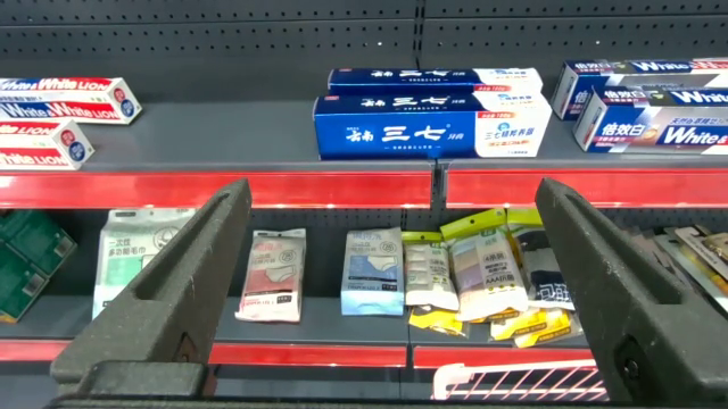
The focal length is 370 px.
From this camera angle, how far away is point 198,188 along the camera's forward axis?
396 mm

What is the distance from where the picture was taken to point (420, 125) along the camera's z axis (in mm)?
361

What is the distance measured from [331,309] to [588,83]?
567 millimetres

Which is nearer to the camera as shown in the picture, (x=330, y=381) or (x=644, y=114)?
(x=644, y=114)

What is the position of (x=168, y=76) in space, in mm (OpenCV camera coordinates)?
(-296, -200, 584)

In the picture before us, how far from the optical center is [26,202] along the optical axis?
42.3 cm

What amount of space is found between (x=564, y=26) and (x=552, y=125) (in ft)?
0.80

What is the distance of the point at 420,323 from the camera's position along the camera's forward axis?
0.71m

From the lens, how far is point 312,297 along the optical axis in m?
0.77

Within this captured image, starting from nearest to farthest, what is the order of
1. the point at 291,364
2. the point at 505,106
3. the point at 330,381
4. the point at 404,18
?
the point at 505,106 < the point at 404,18 < the point at 291,364 < the point at 330,381

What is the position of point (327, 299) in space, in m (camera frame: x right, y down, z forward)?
(-0.065, 0.191, 0.759)

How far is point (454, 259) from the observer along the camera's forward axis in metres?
0.78

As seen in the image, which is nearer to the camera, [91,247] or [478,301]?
[478,301]

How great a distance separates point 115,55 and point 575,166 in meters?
0.70

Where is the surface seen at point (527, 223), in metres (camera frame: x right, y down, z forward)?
(0.348, 0.038, 0.776)

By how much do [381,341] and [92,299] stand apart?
60.7 centimetres

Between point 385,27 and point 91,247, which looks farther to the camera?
point 91,247

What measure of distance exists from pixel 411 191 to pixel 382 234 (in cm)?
43.8

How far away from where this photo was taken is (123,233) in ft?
2.45

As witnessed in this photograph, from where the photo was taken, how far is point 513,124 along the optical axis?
359 millimetres

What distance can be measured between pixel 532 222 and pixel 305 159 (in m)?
0.57

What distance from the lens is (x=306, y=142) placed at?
0.42 metres

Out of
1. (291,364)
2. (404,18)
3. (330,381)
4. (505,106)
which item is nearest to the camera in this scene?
(505,106)
